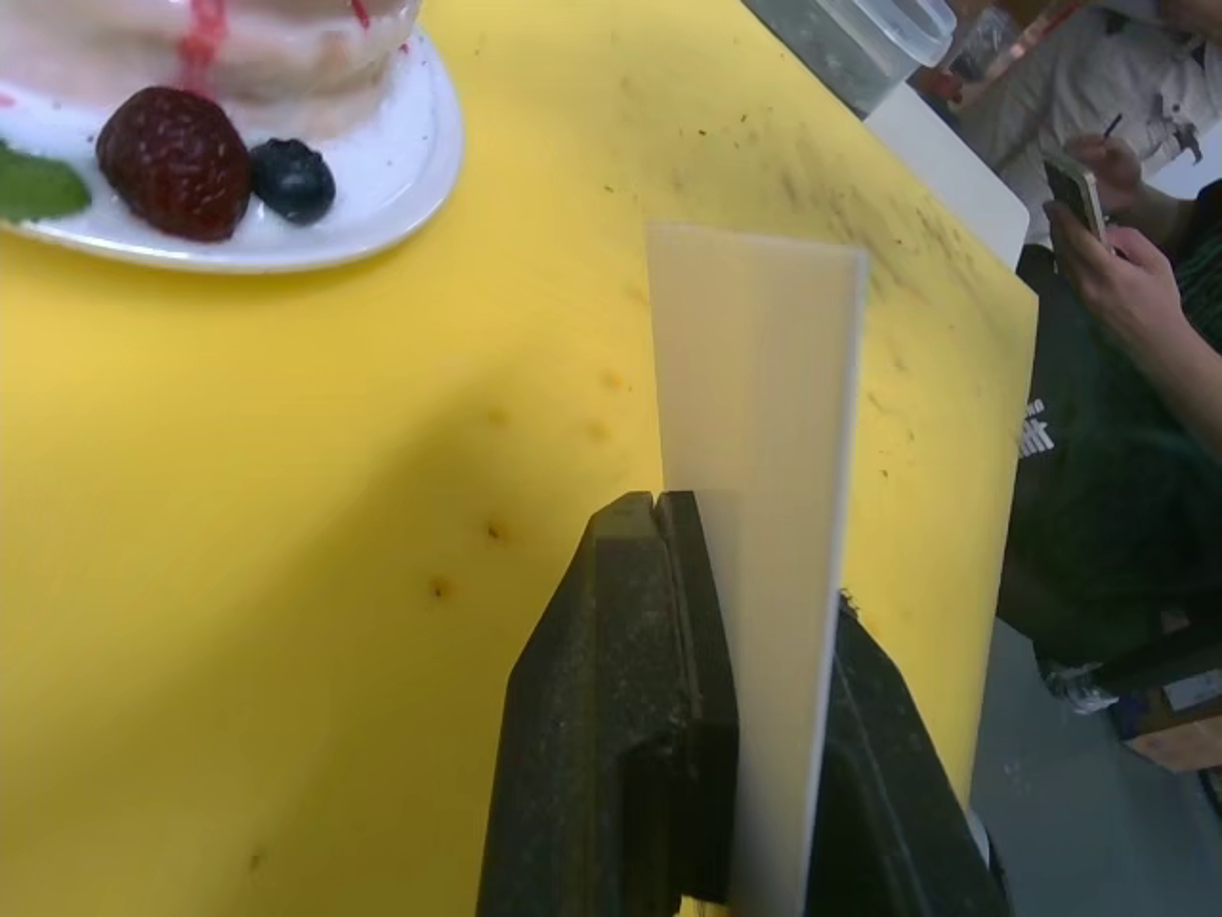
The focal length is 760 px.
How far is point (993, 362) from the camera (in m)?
0.30
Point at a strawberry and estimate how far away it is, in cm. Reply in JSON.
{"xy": [172, 151], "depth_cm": 10.6}
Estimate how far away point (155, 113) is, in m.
0.11
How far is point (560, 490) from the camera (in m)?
0.14
